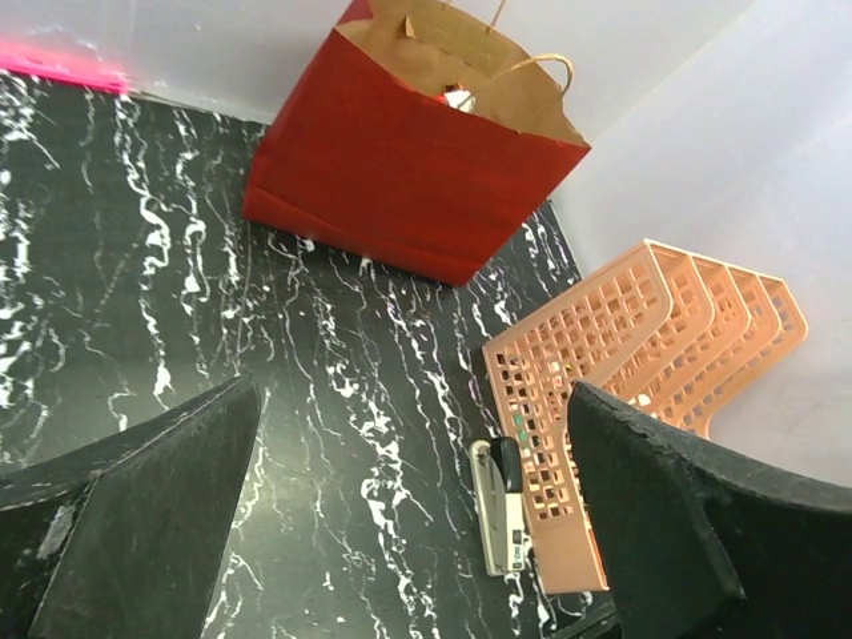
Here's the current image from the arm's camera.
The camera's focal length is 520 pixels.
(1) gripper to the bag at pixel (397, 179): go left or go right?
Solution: It's left for the bag at pixel (397, 179).
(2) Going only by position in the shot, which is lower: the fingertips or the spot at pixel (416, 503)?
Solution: The spot at pixel (416, 503) is lower in the shot.
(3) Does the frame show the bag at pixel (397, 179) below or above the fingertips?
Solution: The bag at pixel (397, 179) appears above the fingertips in the frame.
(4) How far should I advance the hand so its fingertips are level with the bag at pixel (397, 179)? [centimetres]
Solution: 38.2 centimetres from the fingertips.
